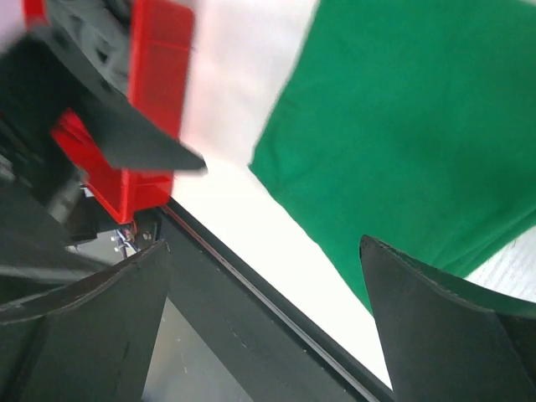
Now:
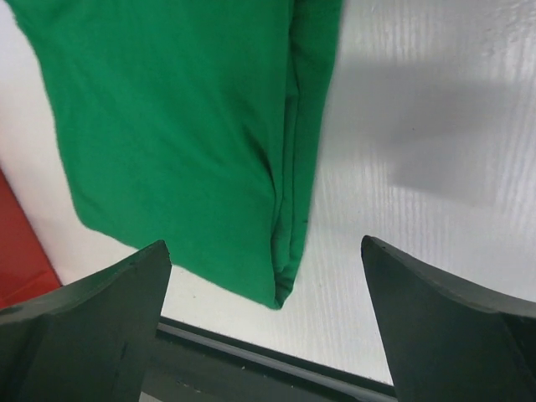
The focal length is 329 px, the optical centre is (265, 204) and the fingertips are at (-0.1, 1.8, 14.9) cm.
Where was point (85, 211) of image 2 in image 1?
[260, 158]
